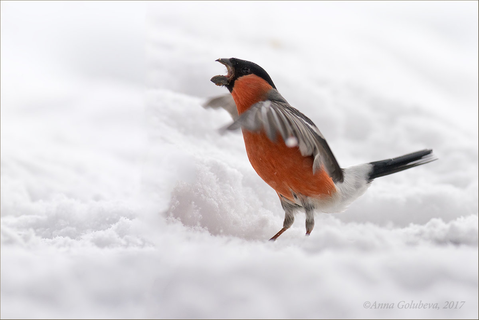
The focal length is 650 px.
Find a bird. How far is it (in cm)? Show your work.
Pixel: (295, 148)
Edge pixels: (211, 79), (357, 197)
Size in pixels = sqrt((357 - 211)^2 + (197 - 79)^2) = 188 px
True size: about 12.3 cm
Distance from the camera = focal length * true size / size in pixels = 650 * 12.3 / 188 = 42.5 cm
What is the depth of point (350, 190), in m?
0.456
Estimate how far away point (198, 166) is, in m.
0.473
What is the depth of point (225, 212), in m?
0.450
